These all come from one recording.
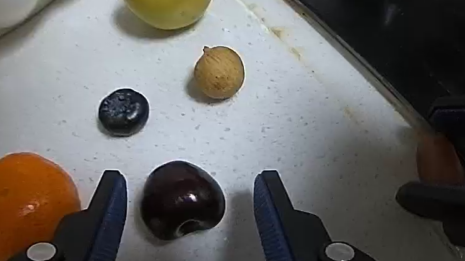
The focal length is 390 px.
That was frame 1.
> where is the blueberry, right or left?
left
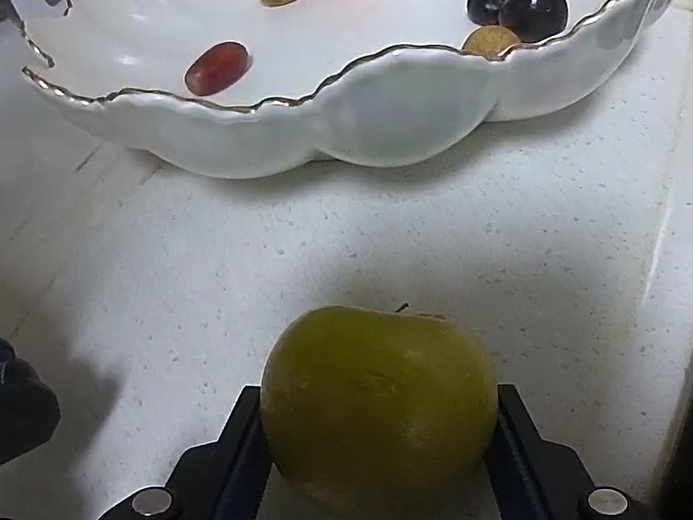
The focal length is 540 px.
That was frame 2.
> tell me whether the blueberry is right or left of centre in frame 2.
right
